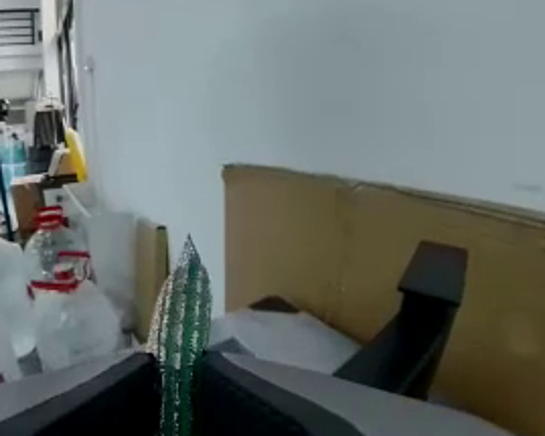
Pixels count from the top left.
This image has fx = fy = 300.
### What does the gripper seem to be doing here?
It seems to be holding a sparkly green and silver item between its dark fingers, perhaps to move it somewhere.

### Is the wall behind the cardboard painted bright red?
No, it's pale bluish-grey.

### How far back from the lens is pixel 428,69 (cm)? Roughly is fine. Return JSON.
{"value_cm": 33}

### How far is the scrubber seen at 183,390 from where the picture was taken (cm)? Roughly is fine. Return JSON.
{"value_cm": 10}

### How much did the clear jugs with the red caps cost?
The photo doesn't show what the jugs cost, so I can't tell.

